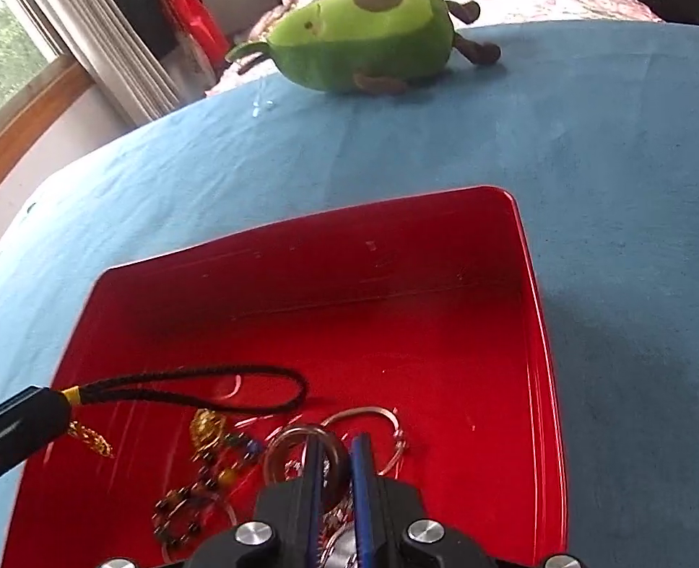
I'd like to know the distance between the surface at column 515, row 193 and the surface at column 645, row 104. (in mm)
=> around 166 millimetres
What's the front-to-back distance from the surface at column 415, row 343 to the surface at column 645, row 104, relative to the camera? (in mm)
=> around 56 millimetres
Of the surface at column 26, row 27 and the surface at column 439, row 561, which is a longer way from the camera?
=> the surface at column 26, row 27
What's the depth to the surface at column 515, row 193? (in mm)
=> around 263 millimetres
